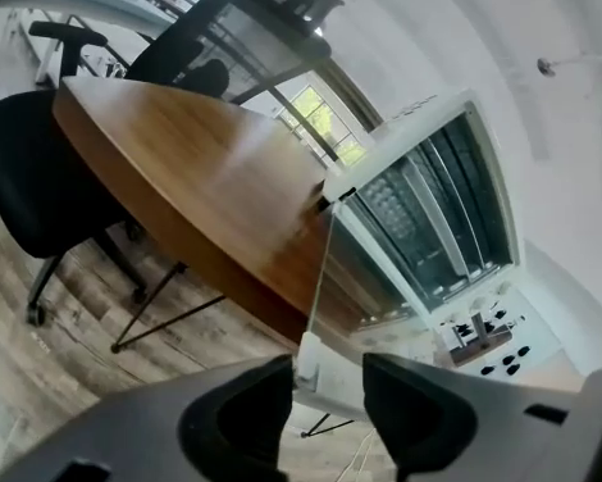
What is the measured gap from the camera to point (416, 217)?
0.934ft

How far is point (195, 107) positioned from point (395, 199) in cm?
29.1

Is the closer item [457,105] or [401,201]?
[457,105]

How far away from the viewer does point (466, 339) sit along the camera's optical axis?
1.212 metres

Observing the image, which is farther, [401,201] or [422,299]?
[422,299]

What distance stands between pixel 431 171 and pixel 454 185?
4.7cm

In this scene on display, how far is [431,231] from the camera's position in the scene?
11.48 inches

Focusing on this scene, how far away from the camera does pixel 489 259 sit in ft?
0.926

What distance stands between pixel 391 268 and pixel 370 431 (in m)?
1.343

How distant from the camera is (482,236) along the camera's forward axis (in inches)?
10.60

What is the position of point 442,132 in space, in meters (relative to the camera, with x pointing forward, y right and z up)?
(0.215, 0.193, 0.160)

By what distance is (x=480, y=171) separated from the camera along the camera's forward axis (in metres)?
0.212

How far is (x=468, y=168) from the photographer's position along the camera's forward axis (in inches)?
8.73

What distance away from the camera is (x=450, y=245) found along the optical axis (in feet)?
0.934

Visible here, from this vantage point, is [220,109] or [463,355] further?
[463,355]

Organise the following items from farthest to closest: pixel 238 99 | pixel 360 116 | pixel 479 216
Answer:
pixel 360 116
pixel 238 99
pixel 479 216

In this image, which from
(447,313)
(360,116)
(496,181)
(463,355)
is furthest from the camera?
(463,355)

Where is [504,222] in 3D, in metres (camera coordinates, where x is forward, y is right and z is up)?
(0.227, 0.342, 0.043)

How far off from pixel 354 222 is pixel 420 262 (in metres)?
0.184

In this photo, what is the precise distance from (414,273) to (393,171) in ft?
0.701

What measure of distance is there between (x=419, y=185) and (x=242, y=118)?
0.292 meters

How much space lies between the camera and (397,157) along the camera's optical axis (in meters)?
0.216

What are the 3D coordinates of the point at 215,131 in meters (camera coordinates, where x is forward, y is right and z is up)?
(0.185, -0.090, 0.114)
